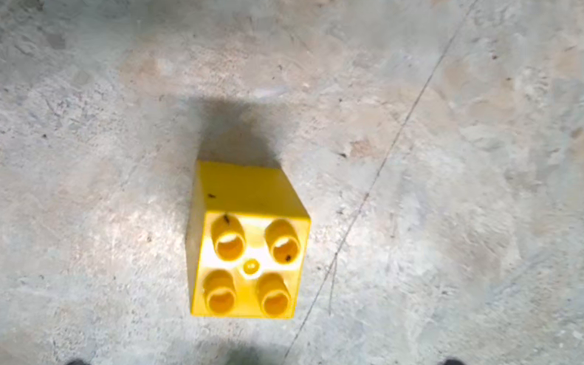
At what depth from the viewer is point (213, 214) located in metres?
0.144

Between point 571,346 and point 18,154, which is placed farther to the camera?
point 571,346

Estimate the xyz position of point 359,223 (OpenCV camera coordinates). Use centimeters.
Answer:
(2.6, 1.4, 20.2)

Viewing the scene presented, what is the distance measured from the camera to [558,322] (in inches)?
9.66

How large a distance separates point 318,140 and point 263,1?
0.171 ft

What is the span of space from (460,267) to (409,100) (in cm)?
7.4

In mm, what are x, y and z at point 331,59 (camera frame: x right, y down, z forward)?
(14, -42, 175)

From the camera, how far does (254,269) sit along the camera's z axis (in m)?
0.152

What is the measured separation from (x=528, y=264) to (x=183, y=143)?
6.17 inches

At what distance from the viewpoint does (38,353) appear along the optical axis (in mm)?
189

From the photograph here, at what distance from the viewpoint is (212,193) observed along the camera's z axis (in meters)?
0.154

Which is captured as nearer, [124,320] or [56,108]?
[56,108]

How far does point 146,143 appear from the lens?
17.0 centimetres

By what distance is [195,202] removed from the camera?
0.546ft

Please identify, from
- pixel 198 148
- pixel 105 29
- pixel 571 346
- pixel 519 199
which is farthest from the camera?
pixel 571 346

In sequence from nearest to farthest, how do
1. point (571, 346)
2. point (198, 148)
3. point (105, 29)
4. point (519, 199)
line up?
point (105, 29) → point (198, 148) → point (519, 199) → point (571, 346)

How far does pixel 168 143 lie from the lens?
172mm

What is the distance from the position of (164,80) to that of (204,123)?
20mm

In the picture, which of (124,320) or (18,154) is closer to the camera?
(18,154)

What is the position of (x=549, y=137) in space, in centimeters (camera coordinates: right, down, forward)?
(10.4, -1.9, 20.9)

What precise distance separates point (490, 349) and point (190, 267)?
150mm

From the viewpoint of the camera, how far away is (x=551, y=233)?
22.6cm

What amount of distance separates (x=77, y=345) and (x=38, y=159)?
0.226 feet
